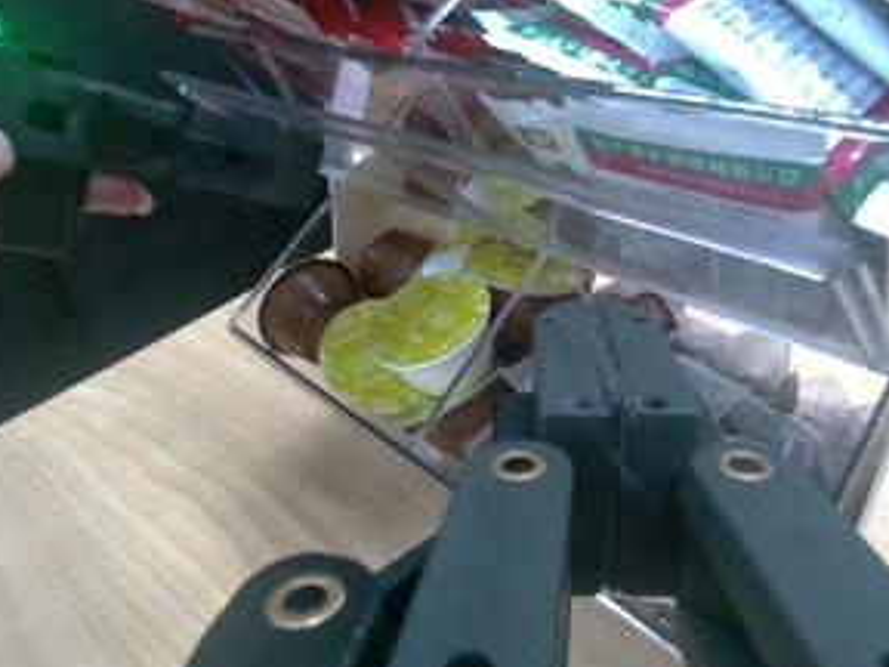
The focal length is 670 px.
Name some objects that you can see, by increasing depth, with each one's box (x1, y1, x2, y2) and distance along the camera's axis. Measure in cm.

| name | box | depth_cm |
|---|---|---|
| white green snack packet | [562, 99, 827, 232] | 14.3 |
| white green snack packet | [478, 93, 586, 173] | 17.3 |
| white green snack packet | [472, 9, 744, 99] | 17.6 |
| brown coffee capsule | [778, 371, 799, 414] | 24.4 |
| brown coffee capsule | [426, 377, 512, 463] | 26.2 |
| brown coffee capsule | [491, 287, 577, 346] | 26.6 |
| brown coffee capsule | [259, 259, 361, 361] | 30.7 |
| brown coffee capsule | [355, 229, 435, 300] | 32.6 |

